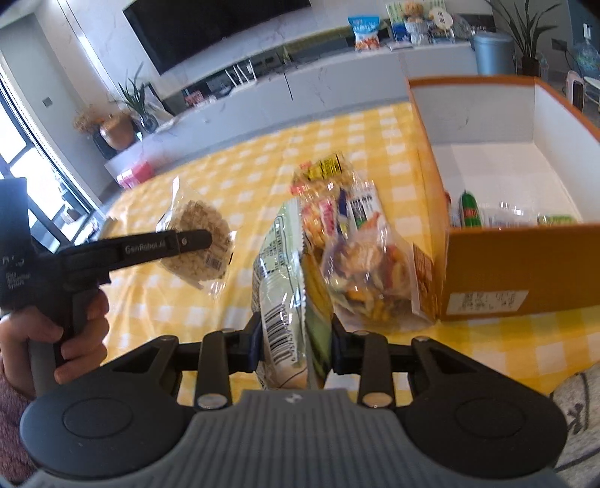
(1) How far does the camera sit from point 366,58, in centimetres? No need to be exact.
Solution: Around 128 centimetres.
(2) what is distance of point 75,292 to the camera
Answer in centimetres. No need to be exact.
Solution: Around 14 centimetres.
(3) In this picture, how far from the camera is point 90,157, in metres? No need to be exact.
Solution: Around 2.17 metres.
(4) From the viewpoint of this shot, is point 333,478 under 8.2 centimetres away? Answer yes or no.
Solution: Yes.
